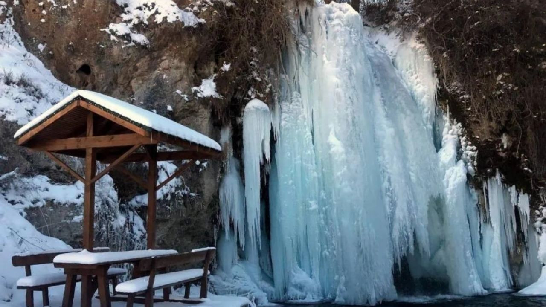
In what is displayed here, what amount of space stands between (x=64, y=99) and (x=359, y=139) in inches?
298

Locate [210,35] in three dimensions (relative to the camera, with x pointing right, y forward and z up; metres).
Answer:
(-1.60, 11.98, 3.01)

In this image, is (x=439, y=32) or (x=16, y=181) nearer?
(x=16, y=181)

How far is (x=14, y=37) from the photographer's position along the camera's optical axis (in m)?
10.9

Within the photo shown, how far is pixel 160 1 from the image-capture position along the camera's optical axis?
11492mm

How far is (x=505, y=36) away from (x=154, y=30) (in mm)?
10412

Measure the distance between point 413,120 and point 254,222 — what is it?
5372 millimetres

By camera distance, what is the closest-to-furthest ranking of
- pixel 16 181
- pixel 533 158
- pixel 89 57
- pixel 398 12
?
pixel 16 181, pixel 89 57, pixel 533 158, pixel 398 12

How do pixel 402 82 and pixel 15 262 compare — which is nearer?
pixel 15 262

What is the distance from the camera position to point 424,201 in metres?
12.2

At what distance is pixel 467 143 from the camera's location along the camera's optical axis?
44.3ft

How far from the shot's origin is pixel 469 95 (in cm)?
1400

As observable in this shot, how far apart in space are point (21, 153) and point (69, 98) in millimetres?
3676

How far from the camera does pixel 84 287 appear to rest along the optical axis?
559 centimetres

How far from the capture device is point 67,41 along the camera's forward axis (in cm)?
1091

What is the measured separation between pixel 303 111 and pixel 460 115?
5.01 meters

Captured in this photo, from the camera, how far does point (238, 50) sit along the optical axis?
12336mm

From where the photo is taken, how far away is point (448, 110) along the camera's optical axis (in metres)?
13.8

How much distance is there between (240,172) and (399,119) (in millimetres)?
4683

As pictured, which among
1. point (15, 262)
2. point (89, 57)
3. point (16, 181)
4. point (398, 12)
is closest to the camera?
point (15, 262)

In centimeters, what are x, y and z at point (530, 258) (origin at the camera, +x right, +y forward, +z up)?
(718, 1315, -293)

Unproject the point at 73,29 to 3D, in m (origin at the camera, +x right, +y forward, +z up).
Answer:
(-4.63, 10.91, 2.87)
